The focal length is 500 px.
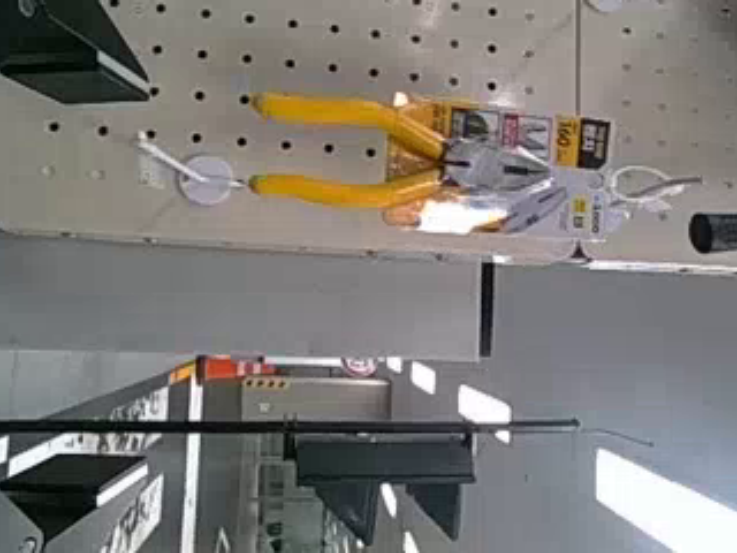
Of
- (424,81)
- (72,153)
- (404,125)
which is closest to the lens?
(404,125)

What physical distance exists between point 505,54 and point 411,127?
0.163 meters

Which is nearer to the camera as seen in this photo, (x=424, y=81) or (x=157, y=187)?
(x=157, y=187)

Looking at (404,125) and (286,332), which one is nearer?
(404,125)

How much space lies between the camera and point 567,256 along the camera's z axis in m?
0.356

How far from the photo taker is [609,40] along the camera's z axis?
37.7cm

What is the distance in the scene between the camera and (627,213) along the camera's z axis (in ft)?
1.194

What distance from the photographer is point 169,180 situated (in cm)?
32.9

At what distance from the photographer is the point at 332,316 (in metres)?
0.361

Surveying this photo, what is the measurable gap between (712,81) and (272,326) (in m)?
0.393

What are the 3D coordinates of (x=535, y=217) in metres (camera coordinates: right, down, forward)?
(0.095, -0.033, 0.279)

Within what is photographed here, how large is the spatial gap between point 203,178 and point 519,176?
19.9 centimetres

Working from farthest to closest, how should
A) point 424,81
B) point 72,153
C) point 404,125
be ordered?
1. point 424,81
2. point 72,153
3. point 404,125

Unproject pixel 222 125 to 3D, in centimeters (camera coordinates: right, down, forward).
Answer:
(-9.7, -10.1, 33.6)

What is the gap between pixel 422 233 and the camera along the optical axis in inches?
13.61

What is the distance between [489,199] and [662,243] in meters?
0.186

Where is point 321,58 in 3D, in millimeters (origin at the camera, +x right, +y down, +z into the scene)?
(-33, -152, 348)

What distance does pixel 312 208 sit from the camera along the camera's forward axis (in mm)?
338

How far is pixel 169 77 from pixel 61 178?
0.095 metres

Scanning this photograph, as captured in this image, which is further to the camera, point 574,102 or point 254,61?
point 574,102

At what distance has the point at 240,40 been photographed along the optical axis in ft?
1.123

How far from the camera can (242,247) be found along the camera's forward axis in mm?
345

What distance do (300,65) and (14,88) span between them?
18.0 centimetres
